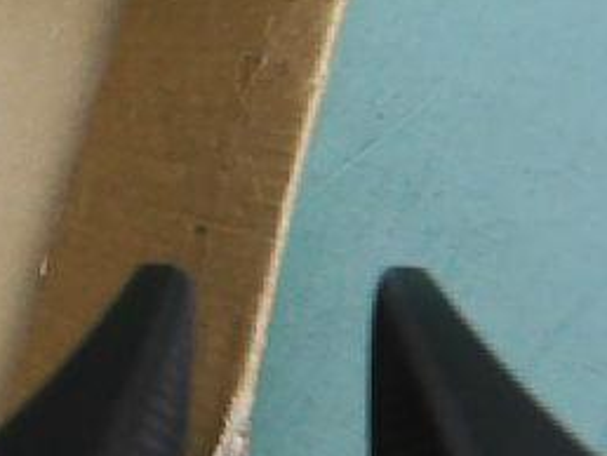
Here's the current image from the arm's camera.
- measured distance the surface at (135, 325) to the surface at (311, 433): 26.5 cm
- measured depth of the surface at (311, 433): 36.4 cm
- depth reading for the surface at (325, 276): 36.8 cm
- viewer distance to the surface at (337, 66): 37.3 cm
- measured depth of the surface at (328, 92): 37.2 cm
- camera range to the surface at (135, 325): 10.5 cm
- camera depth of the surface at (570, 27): 38.7 cm
